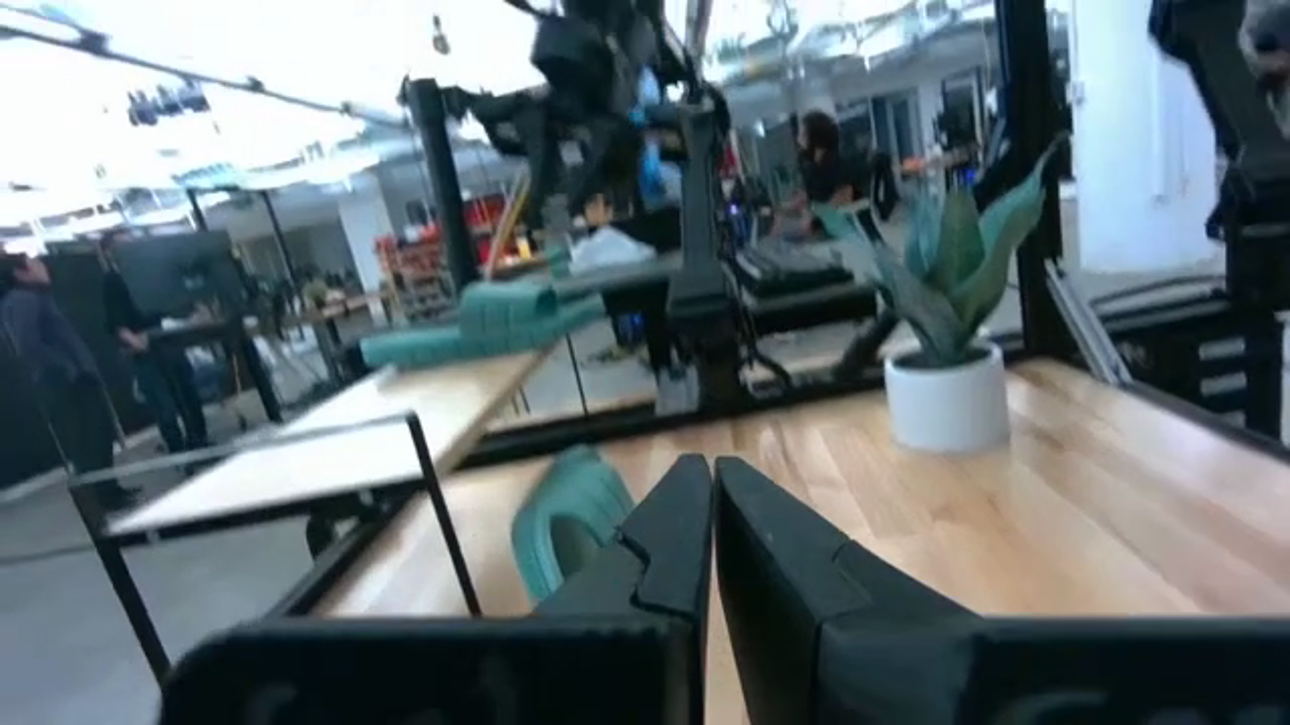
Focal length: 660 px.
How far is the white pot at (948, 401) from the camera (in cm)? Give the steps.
Physical size ≈ 6.9 cm
Opposite edges: (943, 369), (956, 452)
Apparent size = √((956 - 943)² + (452 - 369)²) = 84 px
Distance from the camera = focal length × physical size / apparent size = 660 × 6.9 / 84 = 54.2 cm
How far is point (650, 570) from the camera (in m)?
0.066
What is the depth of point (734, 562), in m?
0.085
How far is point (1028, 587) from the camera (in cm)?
36.5
